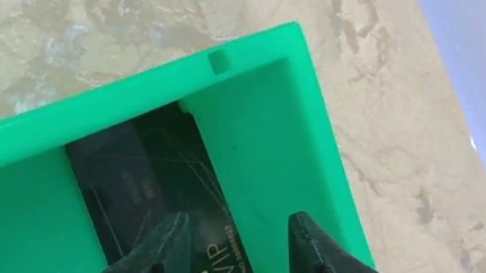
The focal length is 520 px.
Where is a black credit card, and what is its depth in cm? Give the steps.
Pixel: (149, 184)
Edges: (99, 243), (222, 195)
Size in the image = sqrt((222 - 99)**2 + (243 - 195)**2) = 132 px
Real size ~ 5.8 cm
Depth = focal length * real size / size in the image = 520 * 5.8 / 132 = 22.8 cm
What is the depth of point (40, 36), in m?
0.200
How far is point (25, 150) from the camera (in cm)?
12.4
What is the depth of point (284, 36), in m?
0.165
